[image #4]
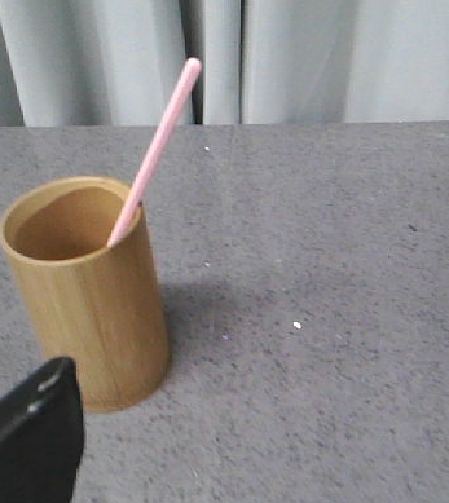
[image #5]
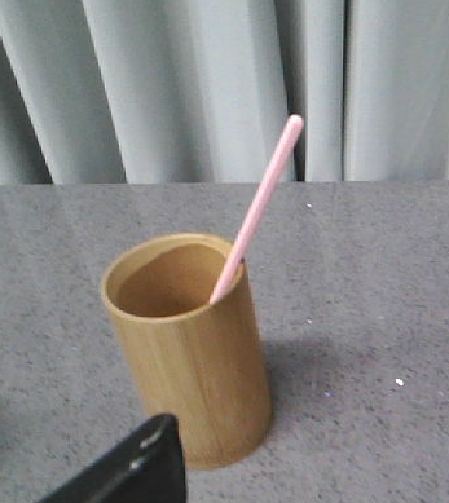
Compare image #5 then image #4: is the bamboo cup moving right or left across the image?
left

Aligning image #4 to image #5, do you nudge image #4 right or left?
right

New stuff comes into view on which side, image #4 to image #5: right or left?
left

